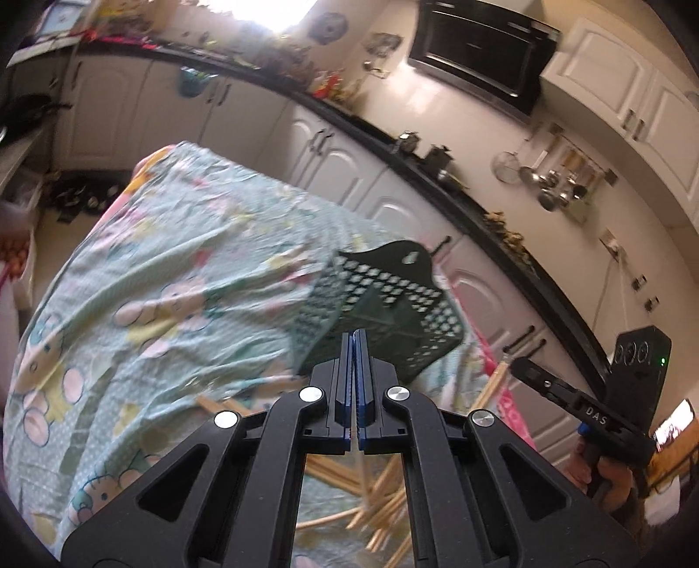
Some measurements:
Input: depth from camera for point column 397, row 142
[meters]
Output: about 1.229m
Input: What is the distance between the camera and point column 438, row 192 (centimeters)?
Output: about 80.6cm
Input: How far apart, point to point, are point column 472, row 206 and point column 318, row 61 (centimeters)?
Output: about 152.9cm
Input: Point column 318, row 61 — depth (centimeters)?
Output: about 151.4cm
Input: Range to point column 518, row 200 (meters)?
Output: about 1.098m
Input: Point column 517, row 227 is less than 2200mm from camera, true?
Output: yes
